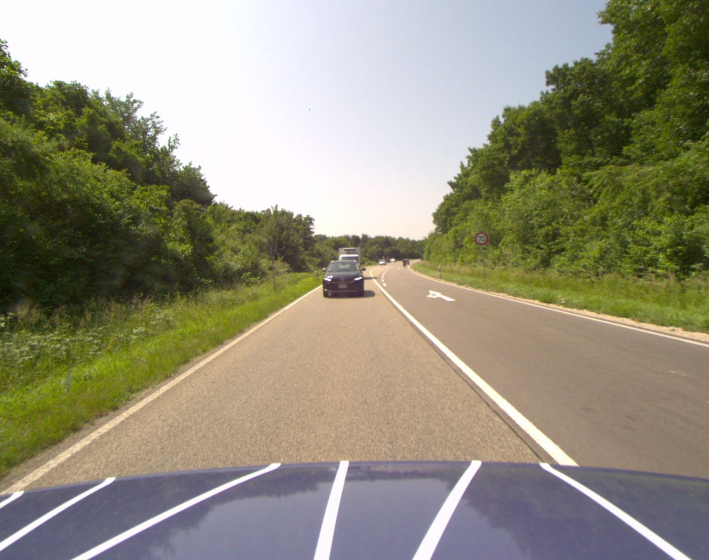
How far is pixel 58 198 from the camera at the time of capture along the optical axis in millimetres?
10365

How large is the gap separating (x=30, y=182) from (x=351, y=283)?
1147 centimetres

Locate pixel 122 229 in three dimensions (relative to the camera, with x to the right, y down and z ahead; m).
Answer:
(-7.77, -1.67, 12.77)

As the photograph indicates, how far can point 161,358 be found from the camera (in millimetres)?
6943

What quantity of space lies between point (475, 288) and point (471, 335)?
1242 centimetres

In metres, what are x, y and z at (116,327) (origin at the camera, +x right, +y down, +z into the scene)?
(-5.33, 1.05, 8.61)

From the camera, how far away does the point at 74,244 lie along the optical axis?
11.8 metres

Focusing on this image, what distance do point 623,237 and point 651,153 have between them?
14457mm

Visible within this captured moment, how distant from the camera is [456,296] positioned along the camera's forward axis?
676 inches

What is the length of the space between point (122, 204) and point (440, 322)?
12950 millimetres

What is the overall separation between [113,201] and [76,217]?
7.65ft

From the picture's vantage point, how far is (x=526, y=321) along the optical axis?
402 inches

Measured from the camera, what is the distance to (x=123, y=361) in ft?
23.7

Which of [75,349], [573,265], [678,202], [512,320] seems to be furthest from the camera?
[573,265]

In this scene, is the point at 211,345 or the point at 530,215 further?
the point at 530,215

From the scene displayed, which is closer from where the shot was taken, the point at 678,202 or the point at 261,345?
the point at 261,345

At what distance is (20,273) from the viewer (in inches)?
376

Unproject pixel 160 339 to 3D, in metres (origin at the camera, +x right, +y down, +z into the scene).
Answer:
(-4.38, 1.34, 8.69)

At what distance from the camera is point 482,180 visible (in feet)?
156

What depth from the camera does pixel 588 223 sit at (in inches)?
777

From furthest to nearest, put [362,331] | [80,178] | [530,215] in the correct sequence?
1. [530,215]
2. [80,178]
3. [362,331]

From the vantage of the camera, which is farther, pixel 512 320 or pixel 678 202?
pixel 678 202

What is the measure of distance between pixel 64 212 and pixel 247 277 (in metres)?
14.8
